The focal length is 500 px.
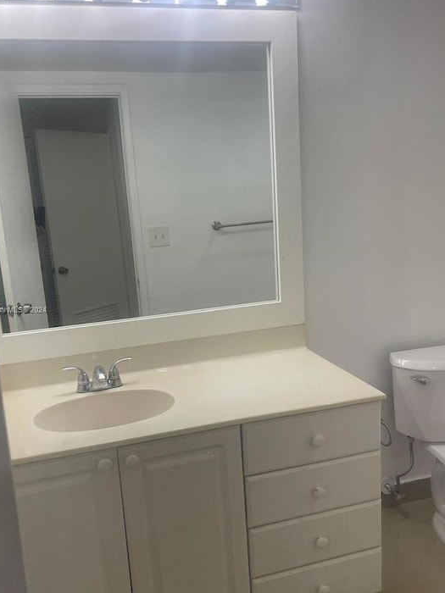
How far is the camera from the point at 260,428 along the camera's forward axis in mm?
1347

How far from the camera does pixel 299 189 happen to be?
5.90 ft

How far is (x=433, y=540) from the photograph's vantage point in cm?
195

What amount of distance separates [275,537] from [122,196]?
116 centimetres

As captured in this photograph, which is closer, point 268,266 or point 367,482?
point 367,482

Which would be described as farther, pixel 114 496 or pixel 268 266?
pixel 268 266

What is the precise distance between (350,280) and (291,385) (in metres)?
0.59

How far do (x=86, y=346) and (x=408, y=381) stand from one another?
3.90 feet

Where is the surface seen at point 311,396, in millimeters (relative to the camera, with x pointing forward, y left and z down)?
(1432, -252, 286)

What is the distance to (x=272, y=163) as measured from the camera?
179 cm

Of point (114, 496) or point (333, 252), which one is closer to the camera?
point (114, 496)

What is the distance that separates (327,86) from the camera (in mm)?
1800

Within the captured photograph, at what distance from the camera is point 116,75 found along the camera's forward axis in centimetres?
164

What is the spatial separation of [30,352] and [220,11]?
4.13ft

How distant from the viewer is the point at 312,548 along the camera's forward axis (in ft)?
4.78

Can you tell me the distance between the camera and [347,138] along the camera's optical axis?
185cm

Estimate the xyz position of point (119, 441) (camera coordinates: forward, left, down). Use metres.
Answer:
(1.23, 0.25, 0.36)

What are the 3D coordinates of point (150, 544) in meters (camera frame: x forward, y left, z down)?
(1.31, 0.19, 0.65)

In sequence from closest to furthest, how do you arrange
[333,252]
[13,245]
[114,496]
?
[114,496], [13,245], [333,252]

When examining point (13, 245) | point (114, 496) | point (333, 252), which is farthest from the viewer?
point (333, 252)

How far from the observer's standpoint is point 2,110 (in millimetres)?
1556

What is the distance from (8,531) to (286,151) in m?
1.48

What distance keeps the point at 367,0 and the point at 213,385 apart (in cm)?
143
